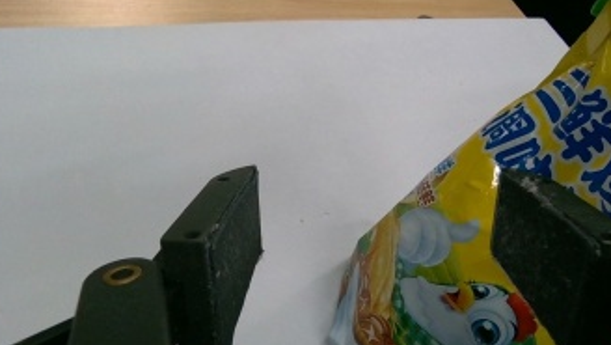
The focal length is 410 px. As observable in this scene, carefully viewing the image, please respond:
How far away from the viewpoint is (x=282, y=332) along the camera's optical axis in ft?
0.654

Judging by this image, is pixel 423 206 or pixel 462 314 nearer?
pixel 462 314

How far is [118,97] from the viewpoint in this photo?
0.237 meters

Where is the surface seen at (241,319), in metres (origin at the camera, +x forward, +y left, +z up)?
(0.196, 0.031, -0.071)

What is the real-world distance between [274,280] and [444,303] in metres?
0.094

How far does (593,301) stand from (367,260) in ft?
0.421

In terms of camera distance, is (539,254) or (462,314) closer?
(539,254)

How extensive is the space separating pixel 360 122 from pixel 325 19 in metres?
0.139

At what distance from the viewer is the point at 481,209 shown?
150 mm

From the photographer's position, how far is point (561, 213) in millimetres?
74

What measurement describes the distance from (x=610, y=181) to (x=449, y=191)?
0.056 m

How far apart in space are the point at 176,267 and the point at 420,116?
0.298 metres

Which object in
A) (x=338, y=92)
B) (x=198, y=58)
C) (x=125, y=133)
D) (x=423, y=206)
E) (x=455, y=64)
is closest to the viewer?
(x=423, y=206)

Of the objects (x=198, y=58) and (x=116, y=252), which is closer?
(x=116, y=252)

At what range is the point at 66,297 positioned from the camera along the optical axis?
0.574ft

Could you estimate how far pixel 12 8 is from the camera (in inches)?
10.51

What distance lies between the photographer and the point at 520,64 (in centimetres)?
46.7

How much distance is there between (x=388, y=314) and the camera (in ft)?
0.547

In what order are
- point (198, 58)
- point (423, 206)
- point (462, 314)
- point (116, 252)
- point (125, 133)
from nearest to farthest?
point (462, 314) < point (423, 206) < point (116, 252) < point (125, 133) < point (198, 58)

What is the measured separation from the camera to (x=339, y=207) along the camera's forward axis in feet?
0.834

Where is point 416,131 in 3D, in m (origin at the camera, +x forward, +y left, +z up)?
(0.325, -0.090, 0.033)

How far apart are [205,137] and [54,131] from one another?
0.074 m

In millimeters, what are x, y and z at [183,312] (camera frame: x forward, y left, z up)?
(74, 22, -25)
